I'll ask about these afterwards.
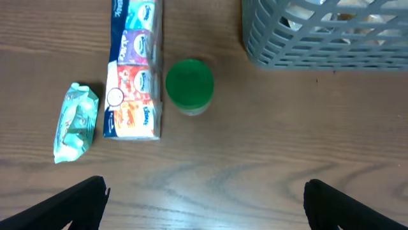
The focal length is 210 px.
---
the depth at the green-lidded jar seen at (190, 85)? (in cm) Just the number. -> 27.8
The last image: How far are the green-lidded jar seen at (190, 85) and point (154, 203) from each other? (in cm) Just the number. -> 20.0
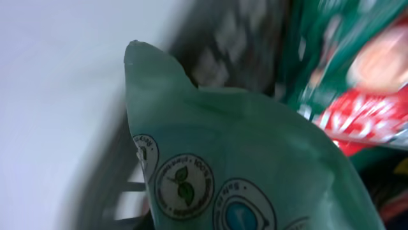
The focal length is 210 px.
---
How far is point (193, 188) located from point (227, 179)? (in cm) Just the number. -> 1.2
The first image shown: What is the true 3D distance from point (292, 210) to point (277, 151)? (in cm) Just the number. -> 9.9
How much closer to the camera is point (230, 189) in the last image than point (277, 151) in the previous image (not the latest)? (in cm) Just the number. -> 28.2
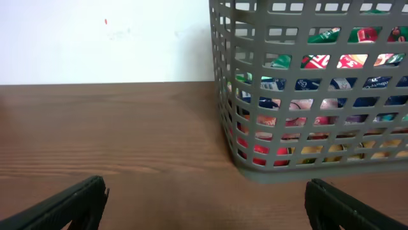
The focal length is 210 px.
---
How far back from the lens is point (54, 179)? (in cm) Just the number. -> 30.6
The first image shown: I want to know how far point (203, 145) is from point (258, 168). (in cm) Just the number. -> 10.0
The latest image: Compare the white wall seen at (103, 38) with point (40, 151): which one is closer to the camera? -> point (40, 151)
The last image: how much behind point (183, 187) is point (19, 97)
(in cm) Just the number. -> 22.6
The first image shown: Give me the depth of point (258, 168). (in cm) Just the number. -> 34.5
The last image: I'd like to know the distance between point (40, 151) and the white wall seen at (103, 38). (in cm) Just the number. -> 32.4
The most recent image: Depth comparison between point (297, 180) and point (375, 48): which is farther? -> point (297, 180)
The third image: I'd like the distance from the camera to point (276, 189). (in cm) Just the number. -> 29.7
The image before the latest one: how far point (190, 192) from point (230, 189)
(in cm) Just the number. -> 1.3
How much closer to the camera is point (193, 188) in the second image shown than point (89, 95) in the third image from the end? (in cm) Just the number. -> 24.2
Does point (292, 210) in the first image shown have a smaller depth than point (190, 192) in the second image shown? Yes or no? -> no
